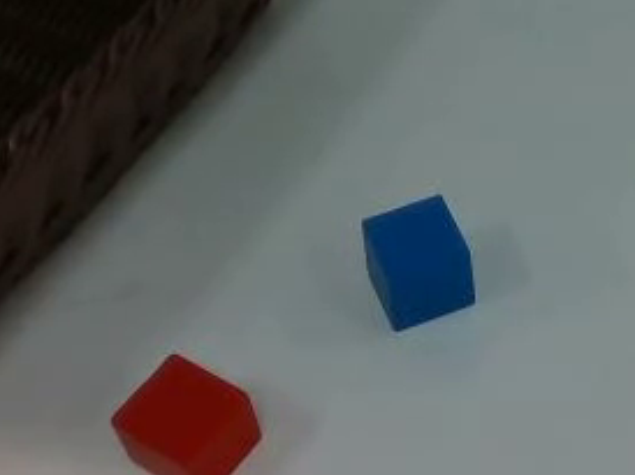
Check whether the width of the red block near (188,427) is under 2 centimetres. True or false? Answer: False.
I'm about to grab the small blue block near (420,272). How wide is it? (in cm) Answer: 3.5 centimetres.
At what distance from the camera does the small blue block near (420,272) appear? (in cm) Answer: 45.6 centimetres.
